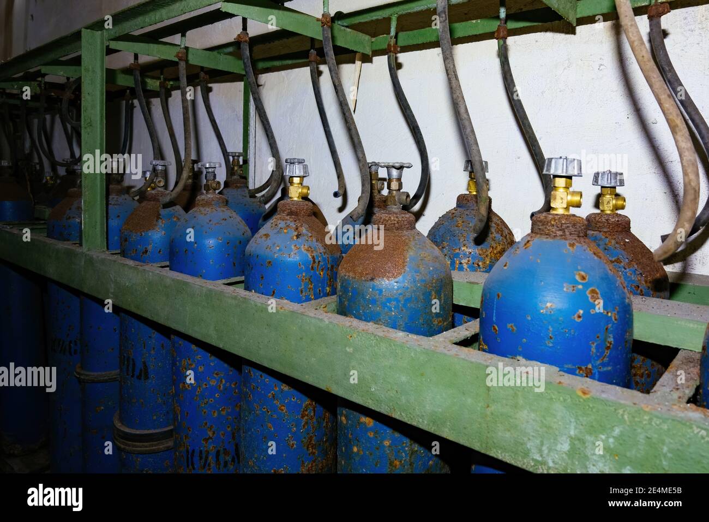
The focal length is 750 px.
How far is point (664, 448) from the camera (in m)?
1.150
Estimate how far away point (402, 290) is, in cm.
153.3
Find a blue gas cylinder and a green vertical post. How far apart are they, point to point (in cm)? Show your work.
Blue gas cylinder: pixel (200, 359), depth ≈ 199.4 cm
Green vertical post: pixel (92, 137), depth ≈ 216.7 cm
Gap in the image plane ≈ 71.1 cm
Depth gap = 216.7 - 199.4 = 17.3 cm
Distance = sqrt(gap in the image plane^2 + depth gap^2) = sqrt(71.1^2 + 17.3^2) = 73.2 cm
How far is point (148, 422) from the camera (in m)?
2.237
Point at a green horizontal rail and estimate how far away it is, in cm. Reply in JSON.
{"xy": [172, 50], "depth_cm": 251.8}
